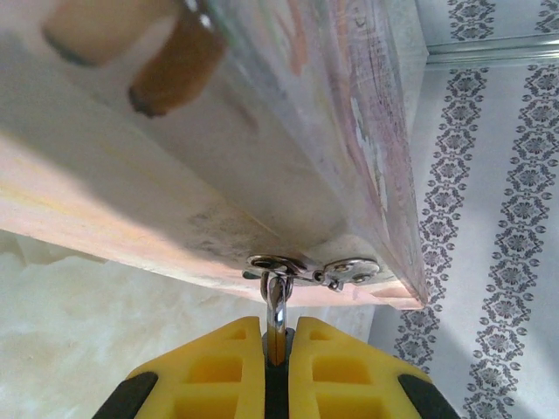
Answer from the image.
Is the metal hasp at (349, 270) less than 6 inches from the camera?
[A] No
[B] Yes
B
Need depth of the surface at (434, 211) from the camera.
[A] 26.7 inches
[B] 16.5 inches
A
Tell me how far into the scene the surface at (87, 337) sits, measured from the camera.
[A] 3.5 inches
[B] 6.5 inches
B
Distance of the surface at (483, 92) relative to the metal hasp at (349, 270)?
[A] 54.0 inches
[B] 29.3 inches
B
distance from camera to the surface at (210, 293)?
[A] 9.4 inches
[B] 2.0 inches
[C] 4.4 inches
A
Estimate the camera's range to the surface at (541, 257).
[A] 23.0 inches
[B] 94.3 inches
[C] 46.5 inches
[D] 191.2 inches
A
